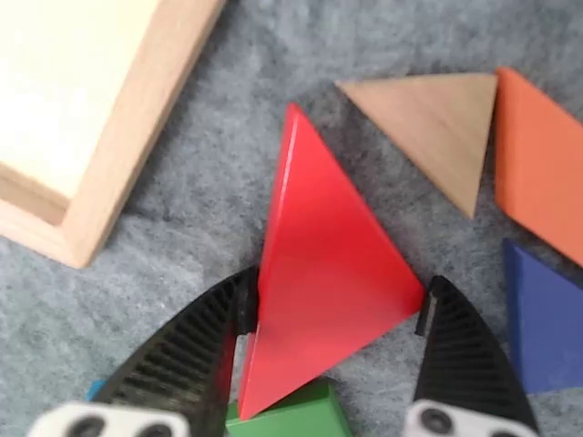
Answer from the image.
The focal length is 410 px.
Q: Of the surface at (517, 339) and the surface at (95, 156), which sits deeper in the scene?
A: the surface at (517, 339)
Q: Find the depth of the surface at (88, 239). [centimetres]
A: 10.4 centimeters
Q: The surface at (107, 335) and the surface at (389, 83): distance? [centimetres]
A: 10.8 centimeters
